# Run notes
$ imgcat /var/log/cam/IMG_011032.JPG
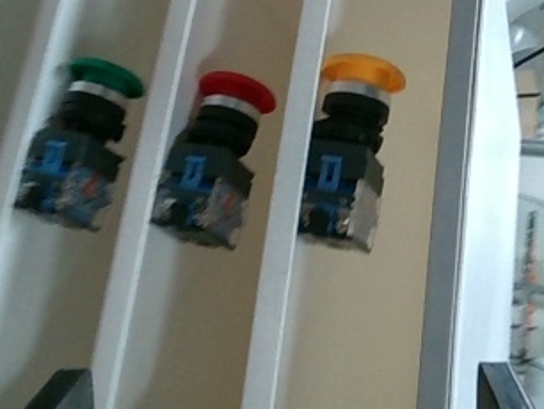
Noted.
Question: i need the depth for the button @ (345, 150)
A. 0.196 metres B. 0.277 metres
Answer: B

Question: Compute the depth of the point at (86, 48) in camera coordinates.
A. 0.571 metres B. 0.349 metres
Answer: B

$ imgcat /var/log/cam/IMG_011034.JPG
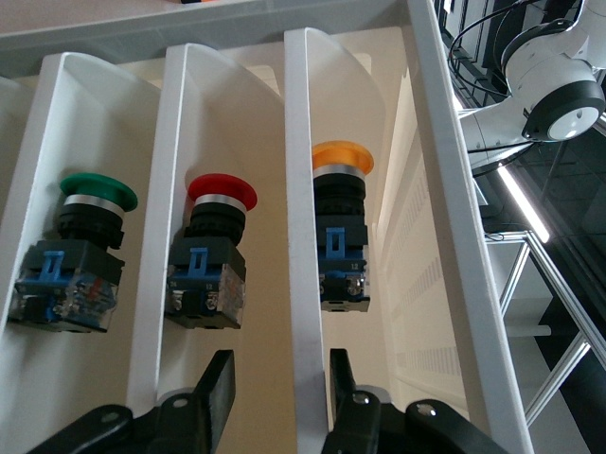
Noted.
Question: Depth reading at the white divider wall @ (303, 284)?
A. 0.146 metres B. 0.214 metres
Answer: A

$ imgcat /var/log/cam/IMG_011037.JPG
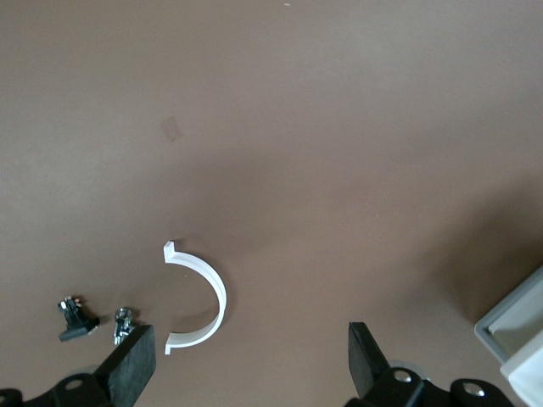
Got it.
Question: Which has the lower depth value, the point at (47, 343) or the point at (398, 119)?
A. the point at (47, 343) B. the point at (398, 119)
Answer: B

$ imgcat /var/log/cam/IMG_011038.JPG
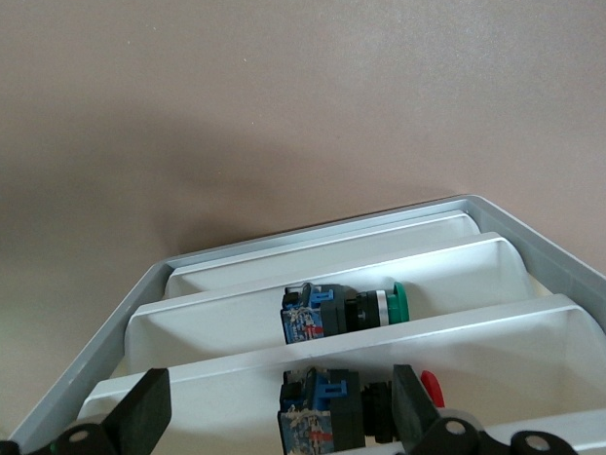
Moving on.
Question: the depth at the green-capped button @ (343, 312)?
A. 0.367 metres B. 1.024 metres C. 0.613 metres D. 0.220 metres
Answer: D

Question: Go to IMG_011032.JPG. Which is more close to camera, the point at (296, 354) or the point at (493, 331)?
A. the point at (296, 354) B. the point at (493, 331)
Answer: A

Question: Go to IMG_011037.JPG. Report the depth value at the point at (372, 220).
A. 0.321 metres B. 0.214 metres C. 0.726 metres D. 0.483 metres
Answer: D

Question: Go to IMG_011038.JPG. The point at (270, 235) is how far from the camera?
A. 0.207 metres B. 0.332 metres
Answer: B

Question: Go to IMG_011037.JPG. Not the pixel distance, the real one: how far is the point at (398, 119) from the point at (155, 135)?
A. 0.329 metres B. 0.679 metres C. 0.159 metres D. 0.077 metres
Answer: A

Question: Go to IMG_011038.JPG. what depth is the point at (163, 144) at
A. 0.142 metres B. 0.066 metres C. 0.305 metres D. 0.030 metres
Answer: C

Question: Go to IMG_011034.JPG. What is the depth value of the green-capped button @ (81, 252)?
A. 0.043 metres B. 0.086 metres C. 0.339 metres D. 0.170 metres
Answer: D

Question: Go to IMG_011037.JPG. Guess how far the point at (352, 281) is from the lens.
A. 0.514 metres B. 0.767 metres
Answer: A

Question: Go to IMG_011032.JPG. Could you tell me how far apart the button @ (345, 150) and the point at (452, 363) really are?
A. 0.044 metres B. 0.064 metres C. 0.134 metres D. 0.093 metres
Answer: D

